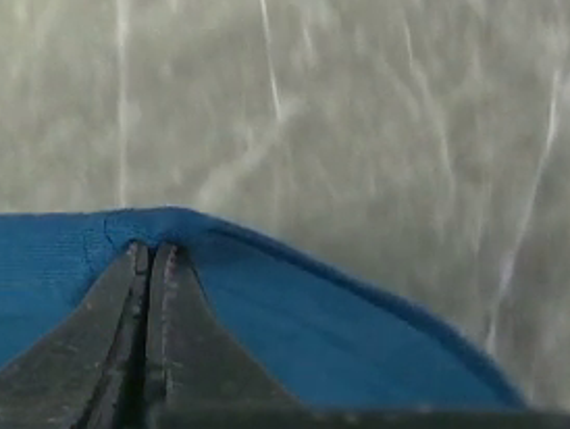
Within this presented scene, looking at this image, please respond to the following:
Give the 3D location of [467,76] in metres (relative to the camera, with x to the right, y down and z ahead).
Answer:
(0.114, -0.089, 0.533)

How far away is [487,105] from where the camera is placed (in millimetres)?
527

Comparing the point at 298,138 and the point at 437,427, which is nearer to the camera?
the point at 437,427

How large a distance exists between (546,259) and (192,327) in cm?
43.6

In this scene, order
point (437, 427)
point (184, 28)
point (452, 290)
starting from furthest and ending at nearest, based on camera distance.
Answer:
point (184, 28) → point (452, 290) → point (437, 427)

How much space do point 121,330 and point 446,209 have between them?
0.44m

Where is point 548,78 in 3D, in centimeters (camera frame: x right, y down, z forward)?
(16.0, -8.4, 52.0)

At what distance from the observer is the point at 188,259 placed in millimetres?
134

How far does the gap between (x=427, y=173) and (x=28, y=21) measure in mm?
334

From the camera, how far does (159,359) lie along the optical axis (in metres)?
0.09

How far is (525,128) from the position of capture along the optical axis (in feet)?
1.71

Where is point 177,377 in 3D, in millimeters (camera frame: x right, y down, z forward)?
(-11, 17, 85)

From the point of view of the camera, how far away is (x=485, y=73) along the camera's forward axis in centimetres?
53.0

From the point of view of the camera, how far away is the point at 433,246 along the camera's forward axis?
523 mm

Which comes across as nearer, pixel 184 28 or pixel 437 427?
pixel 437 427

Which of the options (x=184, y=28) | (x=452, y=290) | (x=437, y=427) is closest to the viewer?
(x=437, y=427)

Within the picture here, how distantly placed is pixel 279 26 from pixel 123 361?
502 millimetres

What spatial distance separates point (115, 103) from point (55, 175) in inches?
2.82

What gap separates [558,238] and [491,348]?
7.6 centimetres

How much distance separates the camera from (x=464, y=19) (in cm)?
53.8

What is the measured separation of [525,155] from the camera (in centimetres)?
51.7

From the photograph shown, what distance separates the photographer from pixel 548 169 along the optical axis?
20.18 inches
